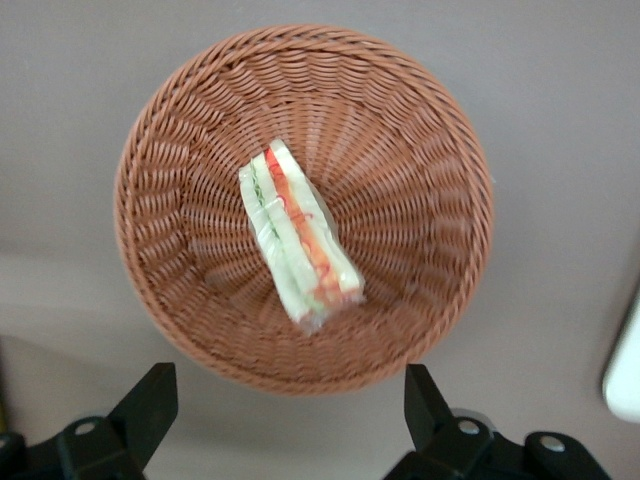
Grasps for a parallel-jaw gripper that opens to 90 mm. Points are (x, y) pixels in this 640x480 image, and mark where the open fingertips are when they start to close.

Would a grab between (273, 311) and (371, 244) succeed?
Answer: Yes

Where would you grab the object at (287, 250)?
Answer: [[260, 304], [373, 235]]

